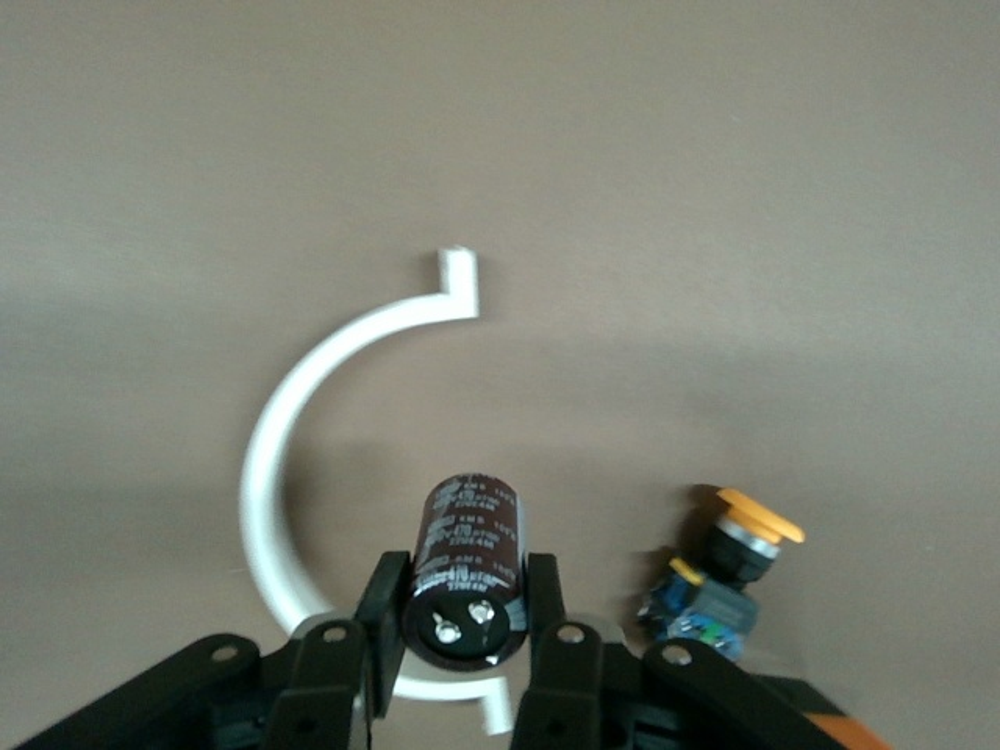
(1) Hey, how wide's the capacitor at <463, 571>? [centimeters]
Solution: 2.6 cm.
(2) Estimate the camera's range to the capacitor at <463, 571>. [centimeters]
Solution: 13.3 cm.
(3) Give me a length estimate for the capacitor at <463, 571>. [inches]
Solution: 2.0 in.
